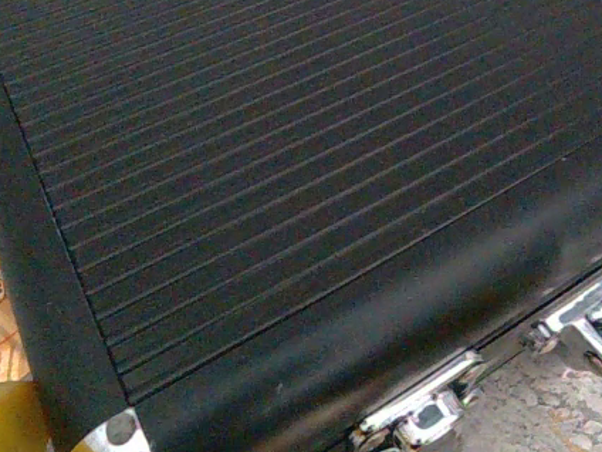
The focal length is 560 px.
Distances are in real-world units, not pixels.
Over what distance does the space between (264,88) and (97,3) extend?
0.180 ft

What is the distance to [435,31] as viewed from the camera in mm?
116

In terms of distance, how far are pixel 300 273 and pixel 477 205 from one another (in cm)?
3.1

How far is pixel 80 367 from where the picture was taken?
3.25 inches

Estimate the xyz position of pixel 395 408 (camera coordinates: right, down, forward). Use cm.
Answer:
(1.5, 2.8, 8.6)

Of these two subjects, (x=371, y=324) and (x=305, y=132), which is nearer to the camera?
(x=371, y=324)

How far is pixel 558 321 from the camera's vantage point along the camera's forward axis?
0.11m

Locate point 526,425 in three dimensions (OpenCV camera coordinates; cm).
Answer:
(5.6, 5.0, 13.9)

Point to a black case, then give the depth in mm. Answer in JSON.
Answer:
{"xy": [325, 144], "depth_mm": 101}

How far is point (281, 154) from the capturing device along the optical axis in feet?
0.33

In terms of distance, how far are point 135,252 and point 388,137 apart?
1.90 inches

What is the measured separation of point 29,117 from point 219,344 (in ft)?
0.22

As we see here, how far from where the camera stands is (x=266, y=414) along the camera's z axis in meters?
0.08

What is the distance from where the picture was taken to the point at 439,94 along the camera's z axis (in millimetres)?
106

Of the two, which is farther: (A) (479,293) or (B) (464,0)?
(B) (464,0)

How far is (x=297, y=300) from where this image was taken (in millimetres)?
84

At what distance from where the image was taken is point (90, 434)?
78mm

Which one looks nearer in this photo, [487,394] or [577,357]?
[577,357]
